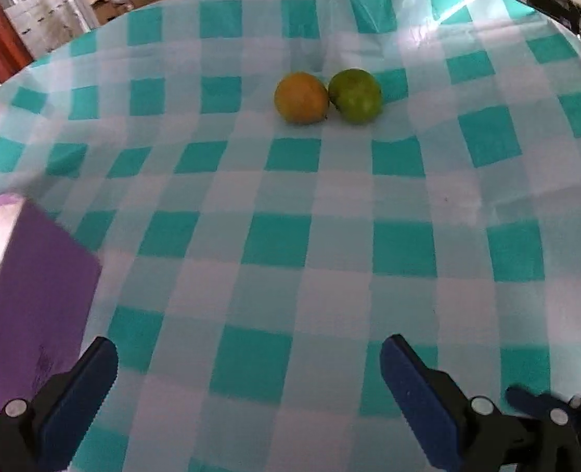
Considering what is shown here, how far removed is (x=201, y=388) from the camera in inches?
8.46

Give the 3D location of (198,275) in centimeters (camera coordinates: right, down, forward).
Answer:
(-8.0, 3.4, 27.2)

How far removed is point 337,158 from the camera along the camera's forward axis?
331 millimetres

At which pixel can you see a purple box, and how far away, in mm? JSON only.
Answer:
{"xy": [33, 308], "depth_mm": 185}

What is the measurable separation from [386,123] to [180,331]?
0.308 m

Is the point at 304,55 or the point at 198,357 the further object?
the point at 304,55

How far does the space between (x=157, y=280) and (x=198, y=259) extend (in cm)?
4.3

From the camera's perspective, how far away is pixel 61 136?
0.373 m

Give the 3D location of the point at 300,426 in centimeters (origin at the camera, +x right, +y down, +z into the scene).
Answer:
(1.0, 13.1, 19.4)

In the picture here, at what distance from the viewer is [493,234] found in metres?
0.255

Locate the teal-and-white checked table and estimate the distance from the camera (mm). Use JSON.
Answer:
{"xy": [303, 272], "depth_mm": 262}

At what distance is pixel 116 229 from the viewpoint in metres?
0.316

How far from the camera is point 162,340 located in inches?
9.44

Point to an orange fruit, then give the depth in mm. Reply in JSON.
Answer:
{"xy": [300, 97], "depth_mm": 334}

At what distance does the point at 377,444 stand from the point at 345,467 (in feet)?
0.089

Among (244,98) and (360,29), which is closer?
(360,29)

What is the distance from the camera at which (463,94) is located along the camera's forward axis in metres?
0.276

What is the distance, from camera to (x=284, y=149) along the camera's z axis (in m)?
0.349

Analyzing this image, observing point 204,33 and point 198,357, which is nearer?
point 198,357

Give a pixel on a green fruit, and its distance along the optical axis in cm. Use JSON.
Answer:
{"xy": [355, 95], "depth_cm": 32.1}
